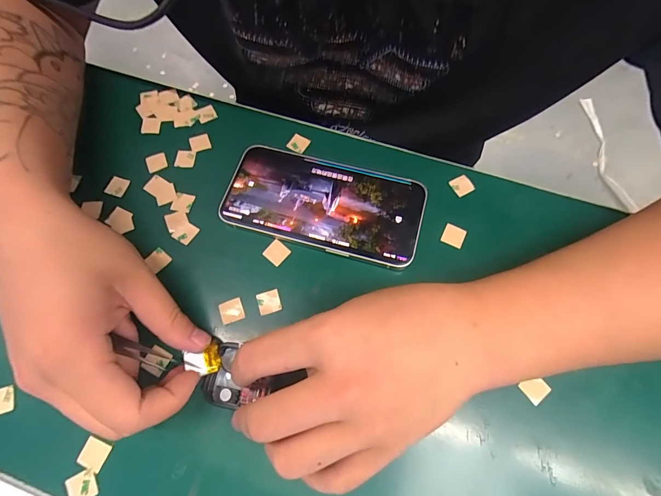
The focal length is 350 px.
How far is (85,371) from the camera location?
0.513 feet

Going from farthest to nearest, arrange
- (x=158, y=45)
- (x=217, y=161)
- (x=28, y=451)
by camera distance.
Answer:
(x=158, y=45) → (x=217, y=161) → (x=28, y=451)

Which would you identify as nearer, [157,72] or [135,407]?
[135,407]

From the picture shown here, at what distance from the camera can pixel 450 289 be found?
192 mm

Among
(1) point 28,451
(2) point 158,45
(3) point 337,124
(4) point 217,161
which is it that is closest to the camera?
(1) point 28,451

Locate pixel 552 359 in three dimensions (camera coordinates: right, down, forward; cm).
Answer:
(11.6, 5.8, 18.2)

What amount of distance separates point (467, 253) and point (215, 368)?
0.186 meters

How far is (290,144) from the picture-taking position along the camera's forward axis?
28.9 centimetres

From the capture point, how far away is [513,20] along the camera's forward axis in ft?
0.606

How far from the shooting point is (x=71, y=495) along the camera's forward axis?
0.198 metres

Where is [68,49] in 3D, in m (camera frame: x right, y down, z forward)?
(-0.204, -0.154, 0.271)

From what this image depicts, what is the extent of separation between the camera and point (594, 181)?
3.846 feet

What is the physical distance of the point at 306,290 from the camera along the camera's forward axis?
243 millimetres

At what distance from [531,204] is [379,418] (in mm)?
198

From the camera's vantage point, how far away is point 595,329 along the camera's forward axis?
7.08 inches

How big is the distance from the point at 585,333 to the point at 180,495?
0.239 m

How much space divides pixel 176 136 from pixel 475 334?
0.889 feet

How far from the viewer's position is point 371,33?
22.9 centimetres

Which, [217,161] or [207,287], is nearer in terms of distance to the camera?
[207,287]

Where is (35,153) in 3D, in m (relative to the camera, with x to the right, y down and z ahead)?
(-0.172, -0.055, 0.204)

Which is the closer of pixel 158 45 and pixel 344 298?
pixel 344 298

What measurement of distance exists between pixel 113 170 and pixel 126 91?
83mm

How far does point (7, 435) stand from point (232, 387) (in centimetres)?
13.8
